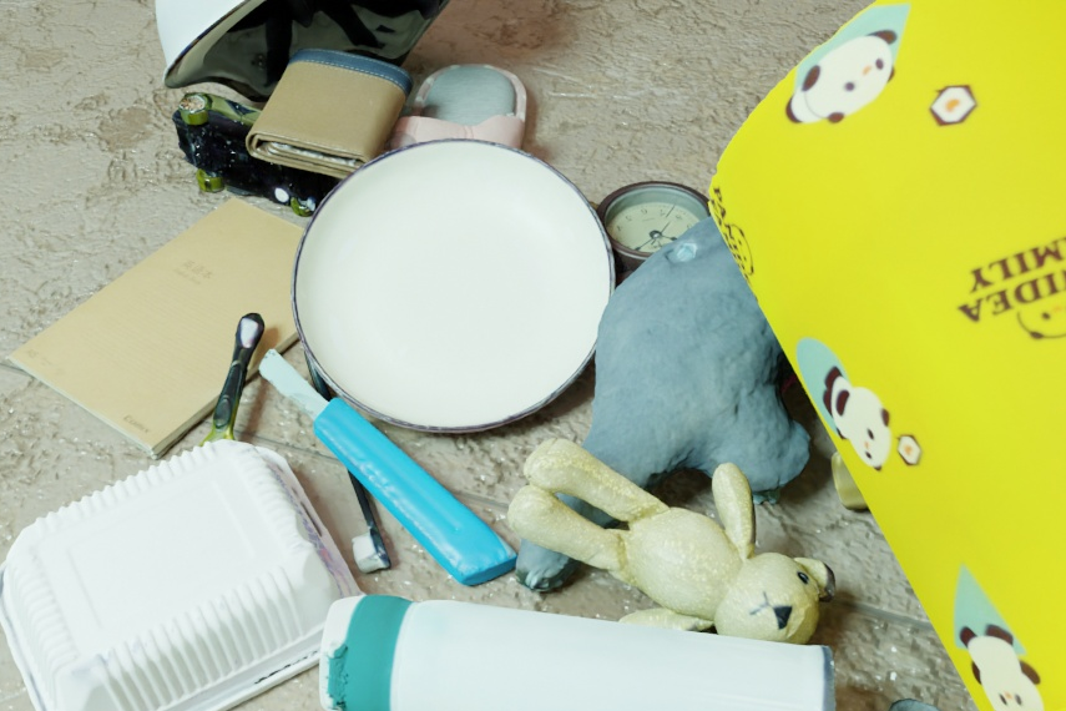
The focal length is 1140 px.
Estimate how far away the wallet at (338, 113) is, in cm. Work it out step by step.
Opposite edges: (271, 93), (391, 133)
Physical size parallel to the image plane: about 8.6 cm
Size in pixels = sqrt((391 - 271)^2 + (133 - 93)^2) = 126 px
Depth = focal length * physical size / size in pixels = 1140 * 8.6 / 126 = 77.8 cm
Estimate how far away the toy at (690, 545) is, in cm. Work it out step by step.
Opposite edges: (507, 518), (830, 567)
Physical size parallel to the image plane: about 15.4 cm
Size in pixels = sqrt((830 - 507)^2 + (567 - 518)^2) = 327 px
Depth = focal length * physical size / size in pixels = 1140 * 15.4 / 327 = 53.7 cm
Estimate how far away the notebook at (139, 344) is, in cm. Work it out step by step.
Opposite edges: (64, 396), (301, 228)
Physical size parallel to the image plane: about 19.5 cm
Size in pixels = sqrt((301 - 64)^2 + (396 - 228)^2) = 291 px
Depth = focal length * physical size / size in pixels = 1140 * 19.5 / 291 = 76.4 cm
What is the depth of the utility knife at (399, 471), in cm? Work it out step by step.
Opposite edges: (270, 351), (497, 577)
Physical size parallel to the image plane: about 17.9 cm
Size in pixels = sqrt((497 - 270)^2 + (577 - 351)^2) = 320 px
Depth = focal length * physical size / size in pixels = 1140 * 17.9 / 320 = 63.8 cm
